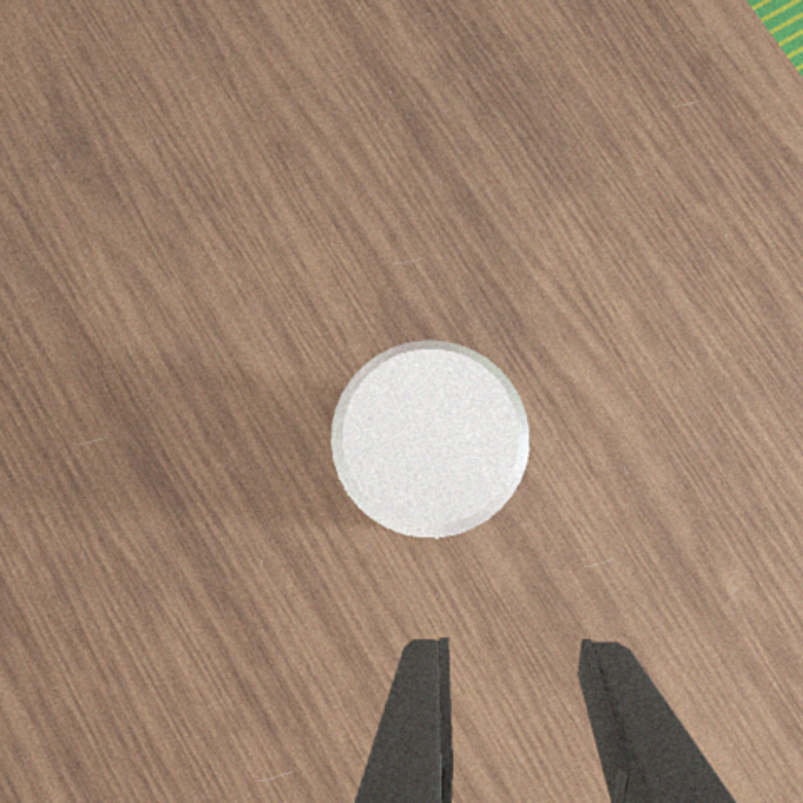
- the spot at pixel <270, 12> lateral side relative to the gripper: left
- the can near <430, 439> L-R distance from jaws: 0.4in left
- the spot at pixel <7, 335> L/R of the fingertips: left
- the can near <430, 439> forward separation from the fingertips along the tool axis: 5.7in
